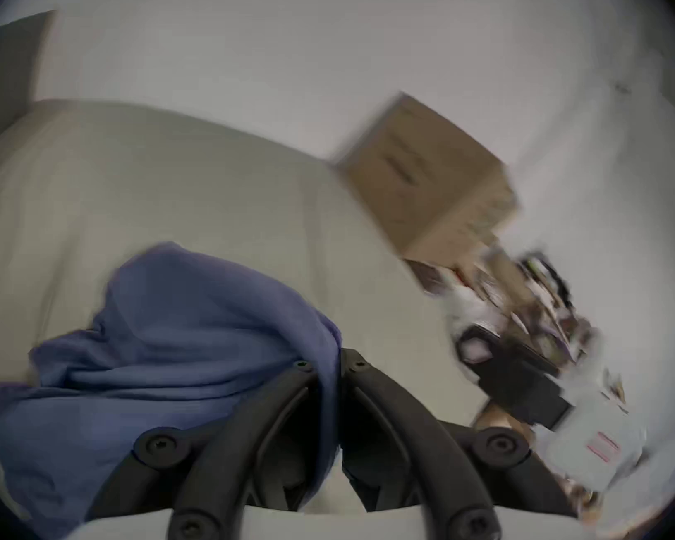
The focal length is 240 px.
### How much distance separates the camera from the spot at pixel [413, 311]? Round it.
approximately 27in

### How far would I have to move to get from the spot at pixel [281, 388] to the spot at pixel [236, 138] in a straight line? Round it.
approximately 34in

### The spot at pixel [166, 206] is how far from the camera? Round it.
approximately 15in

### Which has the larger distance to the camera, the spot at pixel [236, 138] or the spot at pixel [137, 225]?
the spot at pixel [236, 138]

### What distance is the spot at pixel [281, 388] from the camera at? Round it.
approximately 3in

### Now find how far the spot at pixel [311, 163] is from the spot at pixel [137, 225]. Round it.
approximately 30in

### Tell me which of the spot at pixel [500, 283] and the spot at pixel [311, 163] is more distant from the lens.
the spot at pixel [500, 283]

